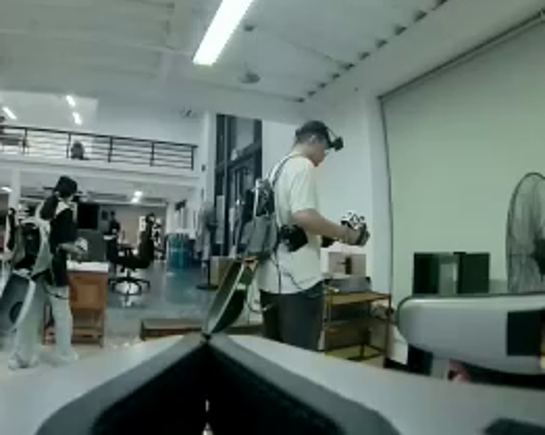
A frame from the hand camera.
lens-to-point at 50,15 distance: 178 cm.
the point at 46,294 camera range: 179 cm.
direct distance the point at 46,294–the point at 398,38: 344 cm.
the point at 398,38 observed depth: 249 cm.
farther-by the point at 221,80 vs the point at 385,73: 53 cm.
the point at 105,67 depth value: 271 cm.
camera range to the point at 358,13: 220 cm.
